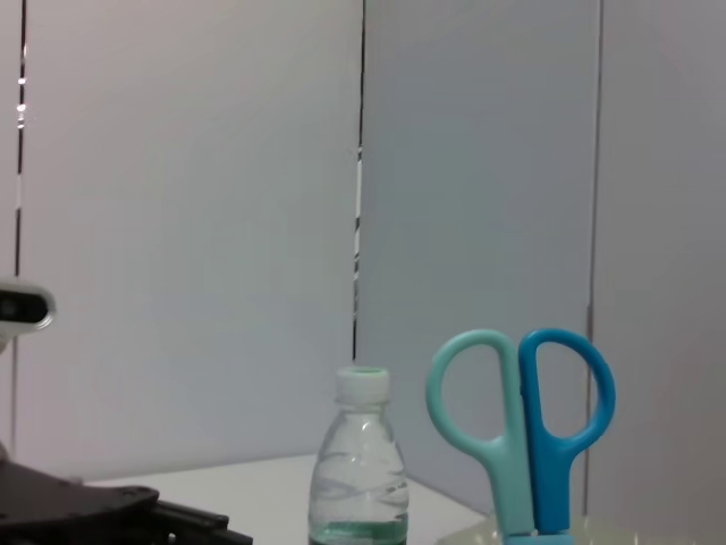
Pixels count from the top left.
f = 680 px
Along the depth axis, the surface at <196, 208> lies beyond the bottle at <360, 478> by 41.4 cm.
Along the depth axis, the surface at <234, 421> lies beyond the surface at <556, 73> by 23.0 cm.
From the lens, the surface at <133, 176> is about 77.5 cm away.
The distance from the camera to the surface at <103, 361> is 76.9 cm.
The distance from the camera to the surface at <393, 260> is 83.3 cm.
